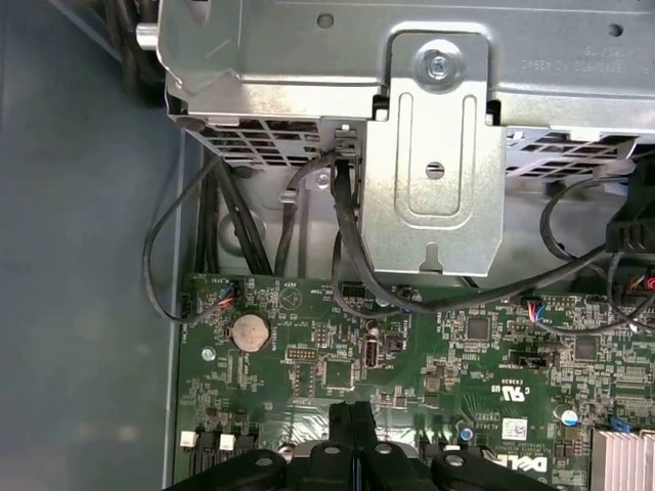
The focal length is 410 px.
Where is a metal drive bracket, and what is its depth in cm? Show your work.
Pixel: (433, 193)
Edges: (429, 270), (440, 34)
Size in pixels = sqrt((440 - 429)^2 + (270 - 34)^2) = 236 px
Actual size ≈ 8.2 cm
Distance from the camera = focal length * actual size / size in pixels = 410 * 8.2 / 236 = 14.2 cm
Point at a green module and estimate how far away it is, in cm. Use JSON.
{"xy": [472, 375], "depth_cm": 21.8}
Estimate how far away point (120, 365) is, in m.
0.169
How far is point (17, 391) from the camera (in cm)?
11.5
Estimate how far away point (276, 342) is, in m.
0.223
